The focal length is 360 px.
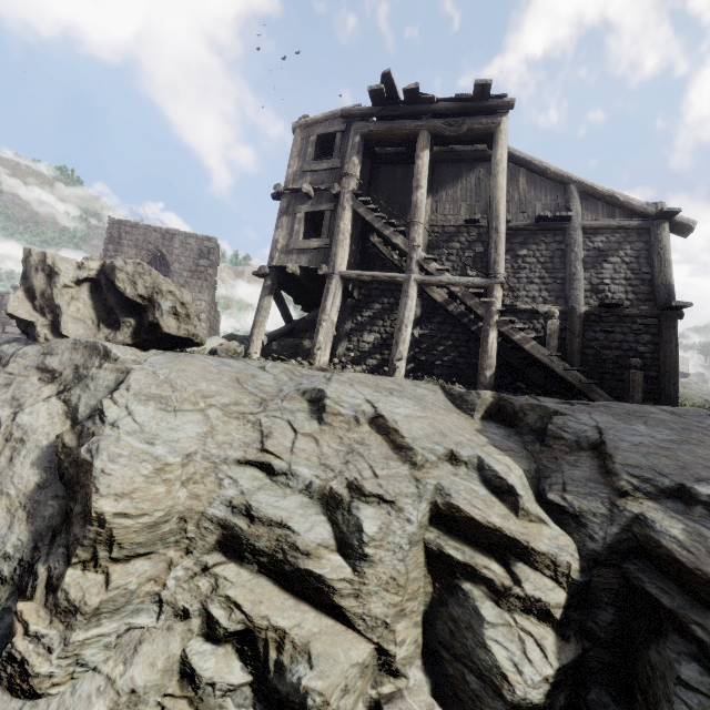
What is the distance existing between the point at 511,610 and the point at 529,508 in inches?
51.6

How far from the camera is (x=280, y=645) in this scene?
4.04 meters

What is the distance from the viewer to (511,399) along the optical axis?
7.98 metres

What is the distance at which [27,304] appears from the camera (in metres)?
7.59

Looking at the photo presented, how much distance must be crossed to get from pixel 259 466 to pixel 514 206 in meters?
11.9

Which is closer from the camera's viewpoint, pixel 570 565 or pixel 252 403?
pixel 570 565

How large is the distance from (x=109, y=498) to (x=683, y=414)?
9037 millimetres

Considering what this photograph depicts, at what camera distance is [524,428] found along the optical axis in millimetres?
7438

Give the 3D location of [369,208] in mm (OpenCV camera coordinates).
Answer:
(462, -4539, 10961)

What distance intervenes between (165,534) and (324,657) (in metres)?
2.33

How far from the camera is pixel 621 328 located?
10.8m

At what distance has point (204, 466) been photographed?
4.93 m

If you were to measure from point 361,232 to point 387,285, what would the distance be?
2.18 metres

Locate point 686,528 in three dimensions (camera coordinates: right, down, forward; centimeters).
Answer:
(418, 219, 448)

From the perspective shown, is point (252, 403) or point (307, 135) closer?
point (252, 403)

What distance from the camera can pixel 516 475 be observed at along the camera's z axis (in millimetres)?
5637

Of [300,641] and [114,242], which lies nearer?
[300,641]

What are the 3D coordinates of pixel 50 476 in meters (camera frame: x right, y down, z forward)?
(-4.25, 1.69, 4.95)

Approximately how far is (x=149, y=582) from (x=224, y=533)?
0.93 meters

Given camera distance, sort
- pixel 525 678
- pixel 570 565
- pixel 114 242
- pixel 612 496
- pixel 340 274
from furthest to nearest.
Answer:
pixel 114 242 > pixel 340 274 > pixel 612 496 > pixel 570 565 > pixel 525 678

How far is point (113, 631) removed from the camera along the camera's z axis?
3.89 metres

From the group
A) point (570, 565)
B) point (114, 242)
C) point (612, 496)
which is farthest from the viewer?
point (114, 242)

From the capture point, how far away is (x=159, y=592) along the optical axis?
4.17m
